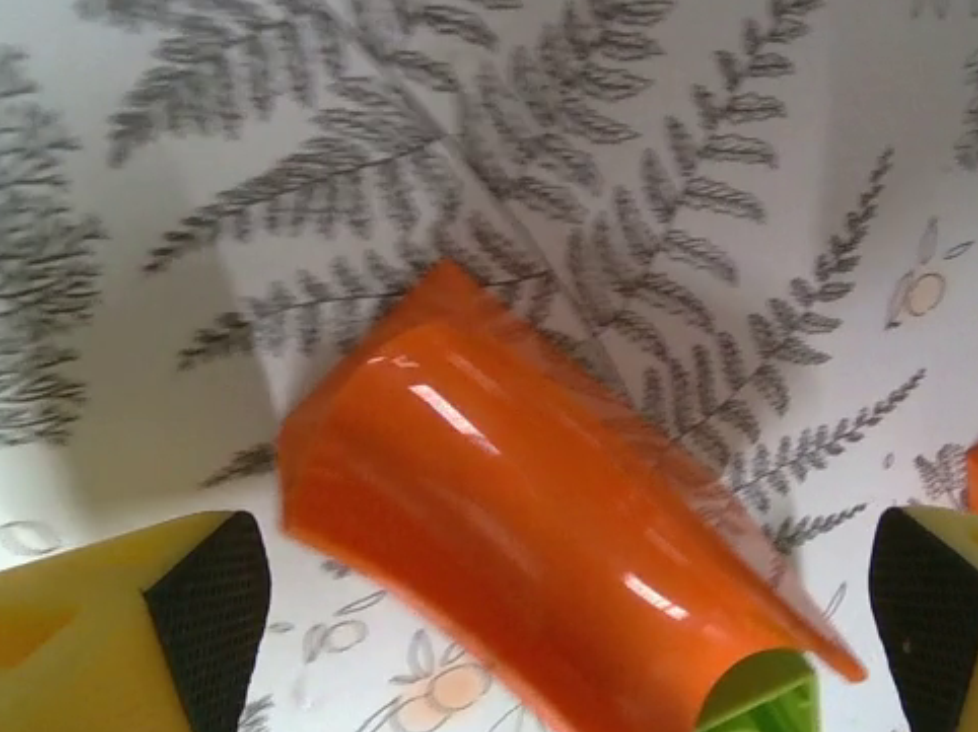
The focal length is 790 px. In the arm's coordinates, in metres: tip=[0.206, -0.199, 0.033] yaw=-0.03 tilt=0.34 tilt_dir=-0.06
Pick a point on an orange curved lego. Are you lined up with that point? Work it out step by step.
Orange curved lego: at (457, 463)
Where the gripper would land: (567, 545)
Error right in the image ≈ -0.011 m
Error up in the image ≈ 0.011 m
Image right, in the arm's axes = (cos(yaw), sin(yaw)) = (cos(-0.03), sin(-0.03)) = (1.000, -0.030)
Image up, in the arm's axes = (-sin(yaw), cos(yaw)) = (0.030, 1.000)
Move = error right × image right + error up × image up = -0.011 × (1.000, -0.030) + 0.011 × (0.030, 1.000) = (-0.011, 0.011) m
Target = tip + move = (0.206, -0.199) + (-0.011, 0.011) = (0.195, -0.188) m
Distance to move = √((-0.011)² + 0.011²) = 0.016 m
Lined up (within 0.02 m)? 0.016 < 0.02, so yes
